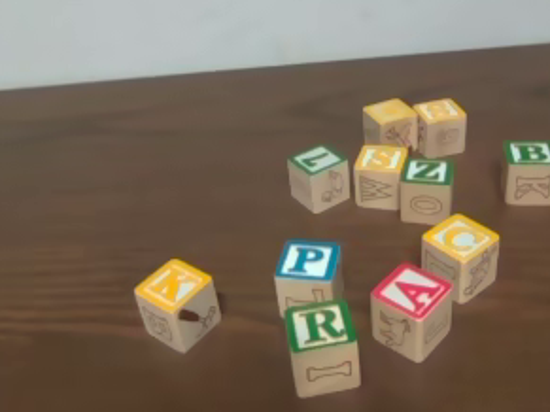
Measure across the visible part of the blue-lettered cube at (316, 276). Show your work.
Real size ~ 3.3 cm
Edges: (275, 276), (341, 276)
Size in pixels = 341 - 275 = 66 px
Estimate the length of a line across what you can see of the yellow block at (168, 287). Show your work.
Real size ~ 2.8 cm
Edges: (151, 302), (193, 267)
Size in pixels = sqrt((193 - 151)**2 + (302 - 267)**2) = 55 px
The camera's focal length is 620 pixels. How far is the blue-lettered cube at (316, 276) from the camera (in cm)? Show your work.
Depth = focal length * real size / size in pixels = 620 * 3.3 / 66 = 31.0 cm
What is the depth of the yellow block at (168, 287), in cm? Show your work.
Depth = focal length * real size / size in pixels = 620 * 2.8 / 55 = 31.6 cm
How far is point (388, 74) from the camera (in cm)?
57.3
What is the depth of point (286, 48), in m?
0.613
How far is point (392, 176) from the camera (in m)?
0.381
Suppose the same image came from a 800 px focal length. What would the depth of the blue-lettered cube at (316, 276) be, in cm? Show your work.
Depth = focal length * real size / size in pixels = 800 * 3.3 / 66 = 40.0 cm
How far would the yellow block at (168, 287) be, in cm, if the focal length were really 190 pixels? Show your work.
Depth = focal length * real size / size in pixels = 190 * 2.8 / 55 = 9.7 cm
